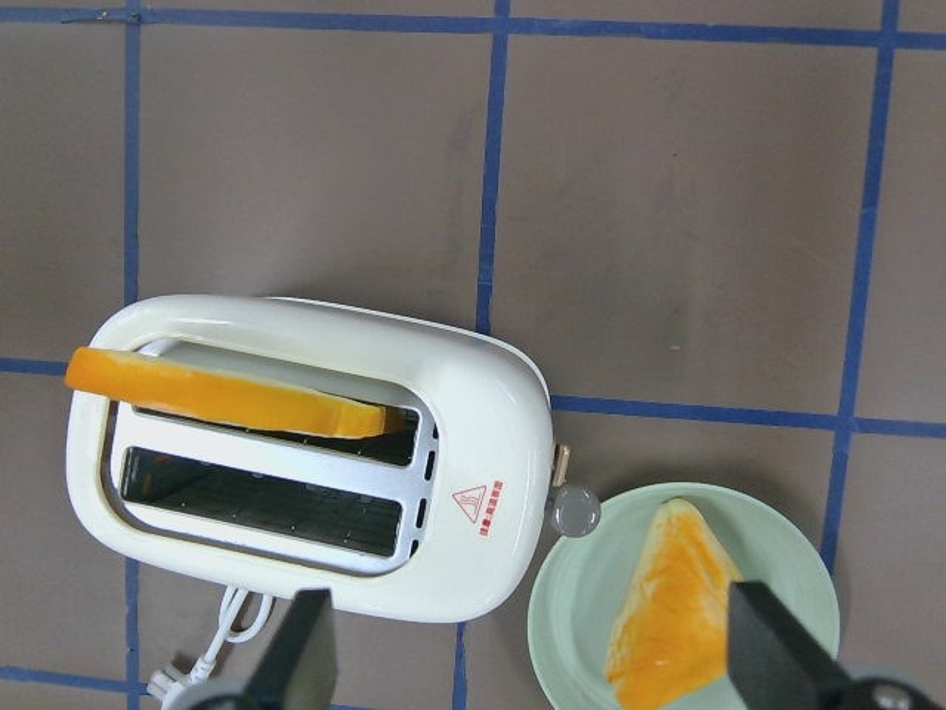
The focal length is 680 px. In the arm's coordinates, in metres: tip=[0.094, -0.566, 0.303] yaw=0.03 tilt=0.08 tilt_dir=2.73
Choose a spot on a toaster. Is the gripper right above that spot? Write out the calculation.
Toaster: pixel (416, 521)
Where the gripper would land: (529, 471)
Error right in the image ≈ -0.051 m
Error up in the image ≈ -0.023 m
Image right, in the arm's axes = (cos(yaw), sin(yaw)) = (cos(0.03), sin(0.03)) = (1.000, 0.030)
Image up, in the arm's axes = (-sin(yaw), cos(yaw)) = (-0.030, 1.000)
Move = error right * image right + error up * image up = -0.051 * (1.000, 0.030) + (-0.023) * (-0.030, 1.000) = (-0.050, -0.025) m
Target = tip + move = (0.094, -0.566) + (-0.050, -0.025) = (0.044, -0.591) m
Distance to move = sqrt((-0.050)^2 + (-0.025)^2) = 0.056 m
Lined up (within 0.02 m)? 0.056 >= 0.02, so no
